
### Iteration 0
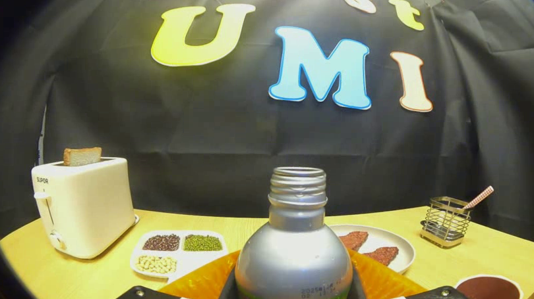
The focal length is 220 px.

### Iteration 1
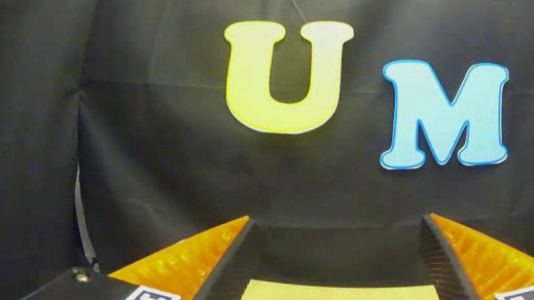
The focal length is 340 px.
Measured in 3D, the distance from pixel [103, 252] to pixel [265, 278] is 506 millimeters.
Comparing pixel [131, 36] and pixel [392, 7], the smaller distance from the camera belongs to pixel [392, 7].
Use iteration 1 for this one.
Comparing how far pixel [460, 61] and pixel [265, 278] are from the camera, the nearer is pixel [460, 61].
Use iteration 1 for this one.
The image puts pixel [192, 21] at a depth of 823 millimeters.
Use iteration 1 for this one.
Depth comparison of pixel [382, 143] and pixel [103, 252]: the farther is pixel [103, 252].
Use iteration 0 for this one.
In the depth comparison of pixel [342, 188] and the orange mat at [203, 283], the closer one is the orange mat at [203, 283].
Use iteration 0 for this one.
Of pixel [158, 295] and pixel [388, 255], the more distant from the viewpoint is pixel [388, 255].
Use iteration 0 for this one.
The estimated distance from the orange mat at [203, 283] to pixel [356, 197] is 585 millimeters.
